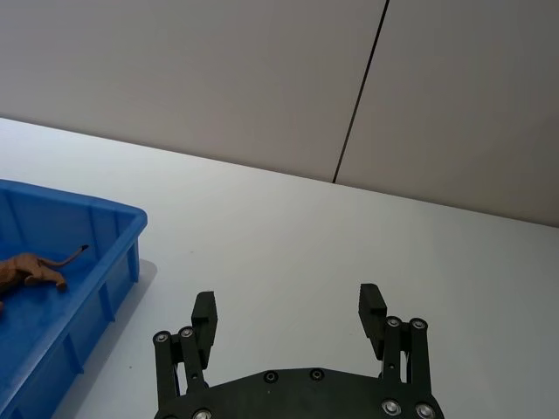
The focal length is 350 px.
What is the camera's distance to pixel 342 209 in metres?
0.501

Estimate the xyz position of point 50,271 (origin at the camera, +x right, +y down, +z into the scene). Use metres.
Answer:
(-0.205, 0.056, 0.307)

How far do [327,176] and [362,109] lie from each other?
0.397ft

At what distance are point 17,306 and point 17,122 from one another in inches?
15.30

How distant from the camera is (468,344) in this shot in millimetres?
343

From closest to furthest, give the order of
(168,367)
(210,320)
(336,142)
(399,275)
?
(168,367)
(210,320)
(399,275)
(336,142)

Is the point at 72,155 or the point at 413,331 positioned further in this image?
the point at 72,155

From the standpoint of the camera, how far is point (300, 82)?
19.03 inches

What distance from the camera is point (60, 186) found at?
433 millimetres

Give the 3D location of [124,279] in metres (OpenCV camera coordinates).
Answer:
(-0.138, 0.063, 0.308)

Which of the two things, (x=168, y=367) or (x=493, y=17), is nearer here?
(x=168, y=367)

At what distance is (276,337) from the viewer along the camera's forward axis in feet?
1.032

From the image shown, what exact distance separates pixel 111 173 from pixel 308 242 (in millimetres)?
289

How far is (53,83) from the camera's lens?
1.718ft

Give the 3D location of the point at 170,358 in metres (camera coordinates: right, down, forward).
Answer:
(-0.044, 0.061, 0.139)

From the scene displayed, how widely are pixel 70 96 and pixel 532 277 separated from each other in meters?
0.716

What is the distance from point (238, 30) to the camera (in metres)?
0.455

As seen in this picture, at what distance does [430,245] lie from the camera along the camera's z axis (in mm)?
468

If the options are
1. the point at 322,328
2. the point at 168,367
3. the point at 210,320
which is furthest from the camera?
the point at 322,328

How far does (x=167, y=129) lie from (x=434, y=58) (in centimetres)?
40.1

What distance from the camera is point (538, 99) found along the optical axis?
1.505ft

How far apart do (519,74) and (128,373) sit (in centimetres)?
55.6
